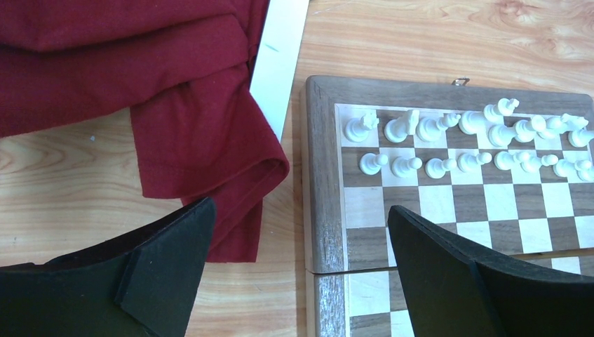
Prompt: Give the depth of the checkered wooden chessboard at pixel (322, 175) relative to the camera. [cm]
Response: 22 centimeters

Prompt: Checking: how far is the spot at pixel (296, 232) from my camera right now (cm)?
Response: 23 centimeters

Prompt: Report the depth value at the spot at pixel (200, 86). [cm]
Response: 20 centimeters

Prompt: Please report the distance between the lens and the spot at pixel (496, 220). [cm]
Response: 24 centimeters

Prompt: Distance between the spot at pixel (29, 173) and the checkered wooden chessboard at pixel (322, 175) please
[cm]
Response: 19 centimeters

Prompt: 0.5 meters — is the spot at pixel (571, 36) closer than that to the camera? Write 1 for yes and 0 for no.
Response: 1

